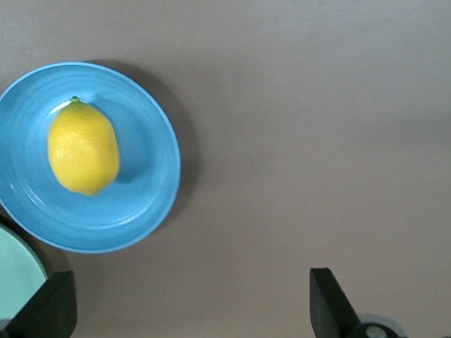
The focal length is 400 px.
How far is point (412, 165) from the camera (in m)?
0.396
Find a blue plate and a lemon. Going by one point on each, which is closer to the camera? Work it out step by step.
Blue plate: pixel (108, 221), depth ~ 41.5 cm
Lemon: pixel (83, 150), depth ~ 34.7 cm
Compare the depths: 34.7 < 41.5
Answer: lemon
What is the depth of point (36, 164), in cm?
40.6
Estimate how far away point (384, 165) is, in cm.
39.8
